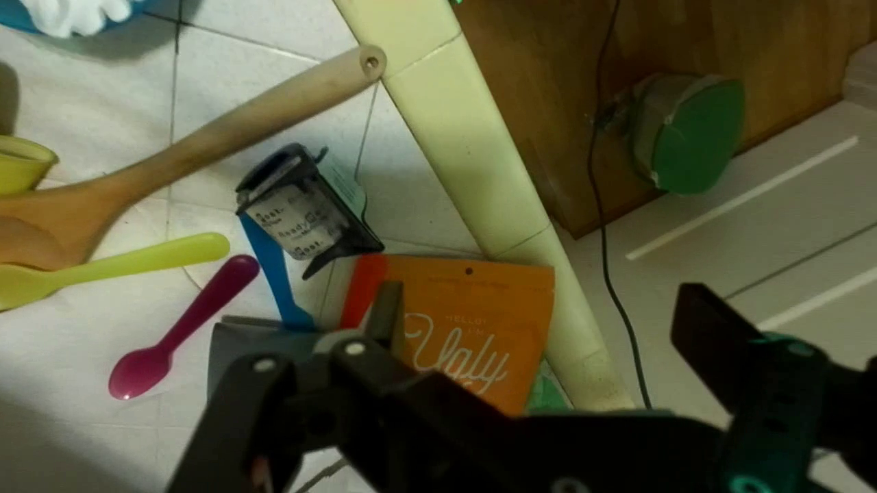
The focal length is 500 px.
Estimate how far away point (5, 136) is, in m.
0.27
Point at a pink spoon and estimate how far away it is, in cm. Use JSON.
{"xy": [141, 368], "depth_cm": 36.3}
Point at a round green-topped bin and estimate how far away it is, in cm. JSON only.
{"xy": [686, 127], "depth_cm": 108.7}
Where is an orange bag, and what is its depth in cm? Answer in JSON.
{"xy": [479, 303], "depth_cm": 37.6}
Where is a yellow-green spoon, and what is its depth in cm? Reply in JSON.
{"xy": [29, 285], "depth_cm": 30.5}
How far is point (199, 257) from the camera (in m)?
0.33
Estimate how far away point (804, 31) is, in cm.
125.5
